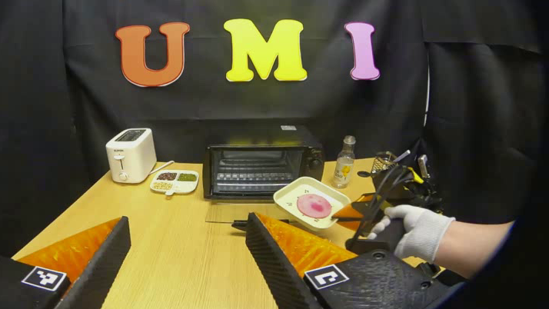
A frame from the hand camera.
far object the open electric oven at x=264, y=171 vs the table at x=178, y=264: open electric oven
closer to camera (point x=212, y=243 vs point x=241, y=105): point x=212, y=243
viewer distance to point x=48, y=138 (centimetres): 61.0
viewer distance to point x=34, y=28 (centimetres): 42.4
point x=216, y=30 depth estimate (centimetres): 83.5
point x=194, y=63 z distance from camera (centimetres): 85.3
